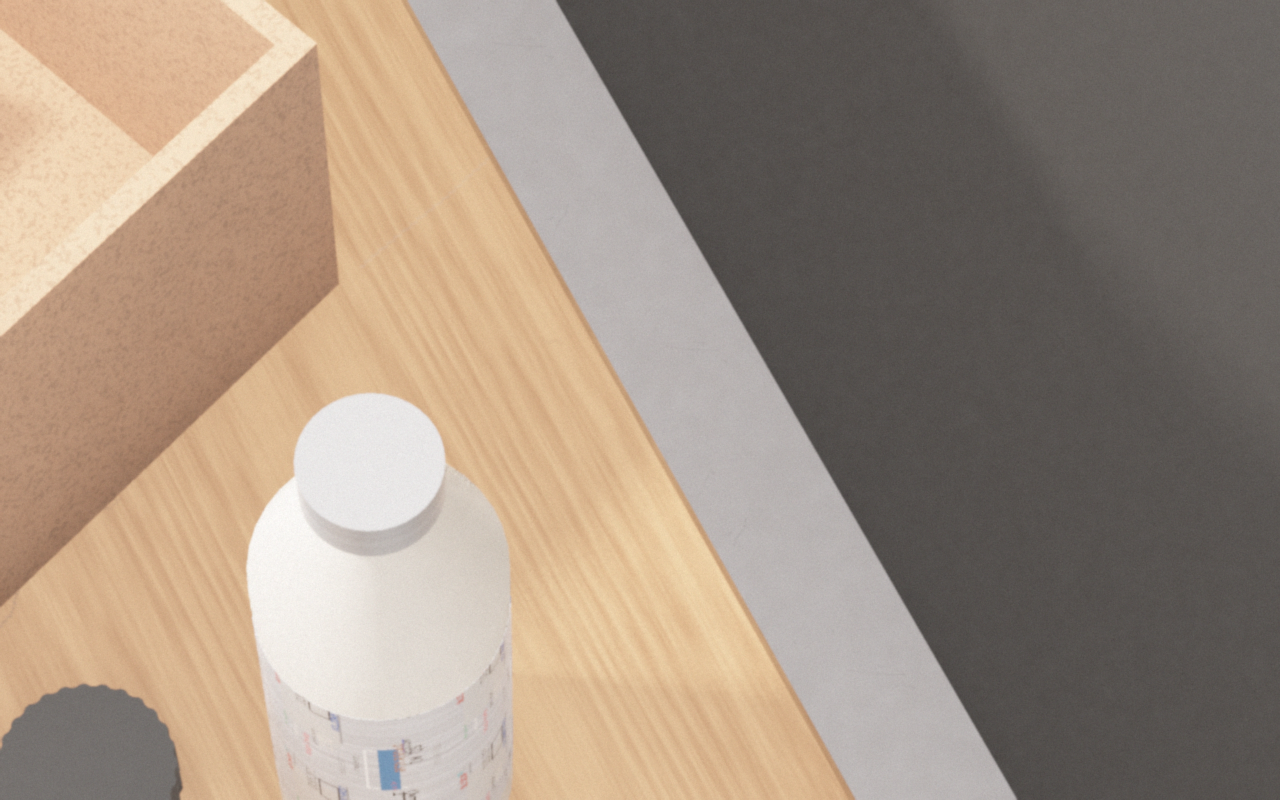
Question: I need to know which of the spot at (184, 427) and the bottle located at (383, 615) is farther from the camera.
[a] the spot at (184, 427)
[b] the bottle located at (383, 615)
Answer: a

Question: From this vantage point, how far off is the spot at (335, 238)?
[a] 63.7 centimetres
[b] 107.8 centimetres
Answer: b

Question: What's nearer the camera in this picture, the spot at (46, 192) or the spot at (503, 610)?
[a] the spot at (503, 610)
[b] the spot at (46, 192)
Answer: a

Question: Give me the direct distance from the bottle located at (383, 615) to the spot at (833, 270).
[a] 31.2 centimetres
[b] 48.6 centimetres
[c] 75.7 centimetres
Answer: c

